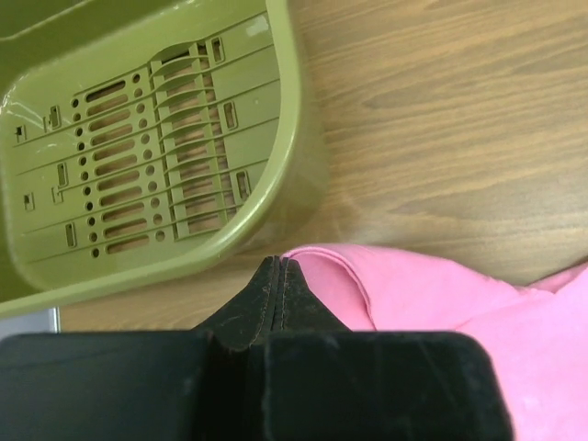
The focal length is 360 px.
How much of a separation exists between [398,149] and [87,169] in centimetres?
30.1

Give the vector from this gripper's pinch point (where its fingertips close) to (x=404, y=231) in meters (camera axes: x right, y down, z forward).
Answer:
(0.093, -0.012, 0.139)

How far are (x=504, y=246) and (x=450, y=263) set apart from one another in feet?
0.160

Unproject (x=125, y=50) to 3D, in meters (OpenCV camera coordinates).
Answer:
(-0.170, -0.175, 0.354)

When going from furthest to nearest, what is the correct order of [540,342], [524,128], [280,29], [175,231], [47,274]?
[47,274]
[175,231]
[524,128]
[540,342]
[280,29]

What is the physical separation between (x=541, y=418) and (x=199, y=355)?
29.9cm

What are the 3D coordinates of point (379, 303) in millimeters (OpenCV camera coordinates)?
(57, 53, 246)

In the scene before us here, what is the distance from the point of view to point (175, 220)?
33.2 centimetres

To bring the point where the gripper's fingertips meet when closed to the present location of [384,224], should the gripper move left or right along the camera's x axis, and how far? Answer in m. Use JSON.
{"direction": "right", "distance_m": 0.078}

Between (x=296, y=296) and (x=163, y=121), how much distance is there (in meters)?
0.291

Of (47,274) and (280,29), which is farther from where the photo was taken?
(47,274)

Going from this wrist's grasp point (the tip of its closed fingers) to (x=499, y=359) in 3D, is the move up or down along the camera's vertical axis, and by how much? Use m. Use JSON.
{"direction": "down", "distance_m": 0.079}

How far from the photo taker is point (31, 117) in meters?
0.382

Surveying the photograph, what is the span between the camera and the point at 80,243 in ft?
1.162

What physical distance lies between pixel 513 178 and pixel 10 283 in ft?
1.516

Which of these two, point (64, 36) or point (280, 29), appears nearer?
point (280, 29)

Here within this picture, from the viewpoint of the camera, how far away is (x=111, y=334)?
0.034m

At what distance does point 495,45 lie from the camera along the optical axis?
27.7 cm

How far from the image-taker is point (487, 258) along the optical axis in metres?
0.270

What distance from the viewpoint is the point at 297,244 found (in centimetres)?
31.5

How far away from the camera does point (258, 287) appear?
108mm

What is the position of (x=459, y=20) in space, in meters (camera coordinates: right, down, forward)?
(0.131, -0.164, 0.285)

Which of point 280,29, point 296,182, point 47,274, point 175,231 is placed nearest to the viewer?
point 280,29

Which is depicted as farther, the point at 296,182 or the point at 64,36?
the point at 64,36

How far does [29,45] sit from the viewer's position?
35.6 cm

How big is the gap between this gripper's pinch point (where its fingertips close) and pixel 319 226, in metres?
0.162

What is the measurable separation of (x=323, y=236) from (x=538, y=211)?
6.41 inches
